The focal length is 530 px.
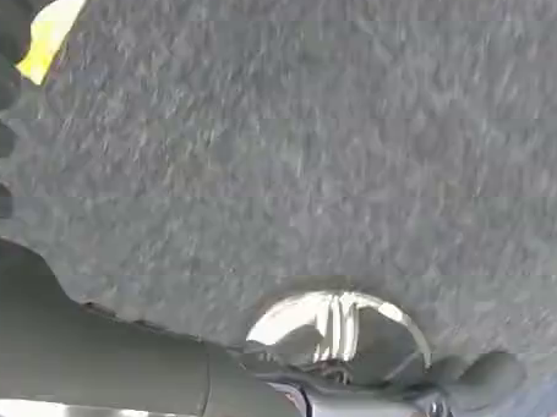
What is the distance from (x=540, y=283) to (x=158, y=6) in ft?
2.363

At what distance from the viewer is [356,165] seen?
81.1 centimetres

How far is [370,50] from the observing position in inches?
28.96

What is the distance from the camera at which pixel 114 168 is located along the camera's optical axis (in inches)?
34.70

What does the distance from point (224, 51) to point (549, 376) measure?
787mm

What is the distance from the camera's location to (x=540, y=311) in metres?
0.850

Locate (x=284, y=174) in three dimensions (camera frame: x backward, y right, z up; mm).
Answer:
(-839, 13, 53)

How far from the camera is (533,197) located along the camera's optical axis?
773 millimetres

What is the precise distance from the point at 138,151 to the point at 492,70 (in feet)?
1.774

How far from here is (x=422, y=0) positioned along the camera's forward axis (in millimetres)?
693

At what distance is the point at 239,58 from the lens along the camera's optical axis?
778mm

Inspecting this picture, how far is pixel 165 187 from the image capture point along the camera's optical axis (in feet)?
2.909

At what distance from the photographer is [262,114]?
808 mm

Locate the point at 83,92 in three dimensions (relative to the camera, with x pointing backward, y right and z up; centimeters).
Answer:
(-83.9, -27.8, 16.9)

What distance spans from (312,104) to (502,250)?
382 millimetres

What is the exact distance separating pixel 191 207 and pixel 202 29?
10.80 inches

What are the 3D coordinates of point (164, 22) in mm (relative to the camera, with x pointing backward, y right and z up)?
(-776, -151, 255)

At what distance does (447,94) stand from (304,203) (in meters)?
0.277
